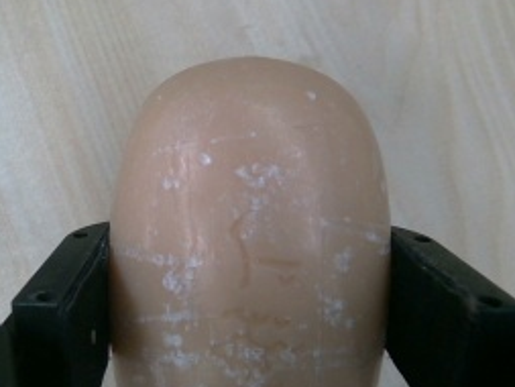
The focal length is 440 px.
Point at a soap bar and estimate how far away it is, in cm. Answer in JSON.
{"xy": [251, 241], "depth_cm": 7.3}
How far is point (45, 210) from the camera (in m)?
0.14
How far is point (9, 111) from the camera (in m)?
0.14
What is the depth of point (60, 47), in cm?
14.1
